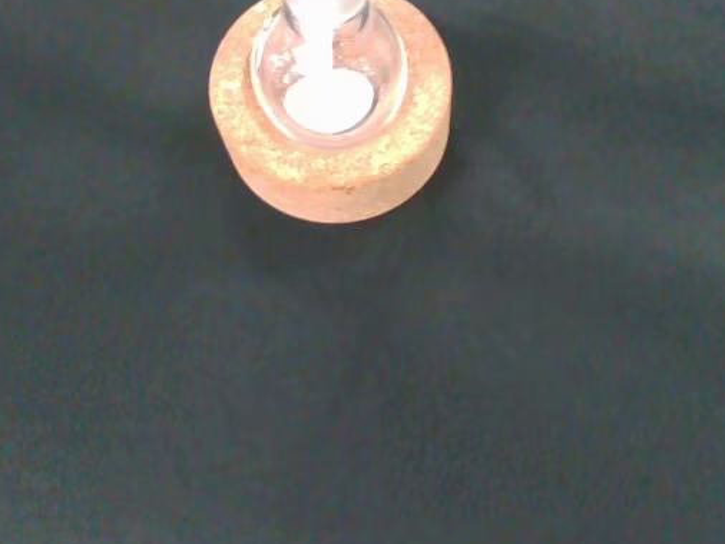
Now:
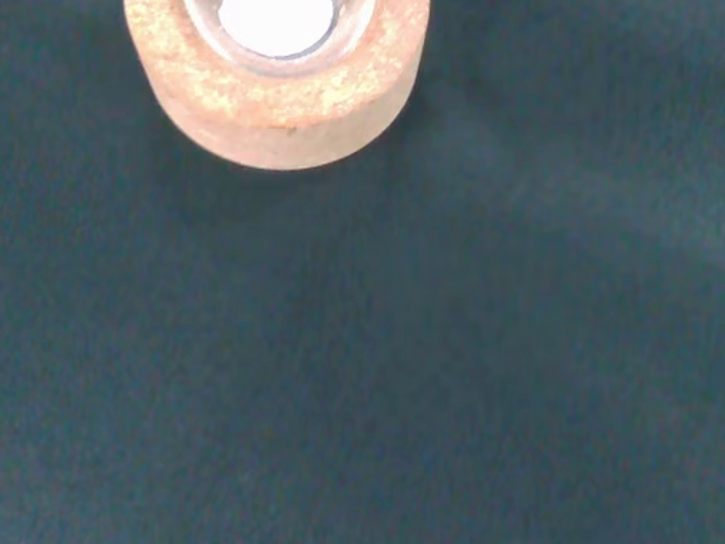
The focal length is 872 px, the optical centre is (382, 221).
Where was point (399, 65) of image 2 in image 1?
[430, 129]
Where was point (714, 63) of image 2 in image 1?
[701, 100]
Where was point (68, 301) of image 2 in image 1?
[183, 345]
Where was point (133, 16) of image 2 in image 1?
[219, 113]
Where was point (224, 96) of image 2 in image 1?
[294, 168]
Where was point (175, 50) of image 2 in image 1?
[253, 136]
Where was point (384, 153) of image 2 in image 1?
[427, 202]
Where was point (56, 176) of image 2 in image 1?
[166, 247]
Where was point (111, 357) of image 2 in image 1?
[221, 387]
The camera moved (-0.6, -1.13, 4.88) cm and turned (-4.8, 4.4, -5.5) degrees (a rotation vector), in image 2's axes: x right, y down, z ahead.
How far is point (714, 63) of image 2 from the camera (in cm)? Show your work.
In image 1: (701, 100)
Lens distortion: small
Without the rotation = (701, 100) rotated by (4.8, -4.4, 5.5) degrees = (644, 56)
Disparity in x = 644 - 714 = -70 px
Pixels from centre = 644 - 382 = 262 px
Depth = (focal length * move right - pixels from centre * move ahead) / disparity = (872 * (-0.6) - 262 * 4.88) / (-70) = (-523.2 - 1278.56) / (-70) = -1801.76 / (-70) = 25.7 cm
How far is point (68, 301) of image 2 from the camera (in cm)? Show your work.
In image 1: (183, 345)
Lens distortion: small
Without the rotation = (183, 345) rotated by (4.8, -4.4, 5.5) degrees = (105, 250)
Disparity in y = 250 - 301 = -51 px
Pixels from centre = 250 - 221 = 29 px
Depth = (focal length * move down - pixels from centre * move ahead) / disparity = (872 * (-1.13) - 29 * 4.88) / (-51) = (-985.36 - 141.52) / (-51) = -1126.88 / (-51) = 22.1 cm
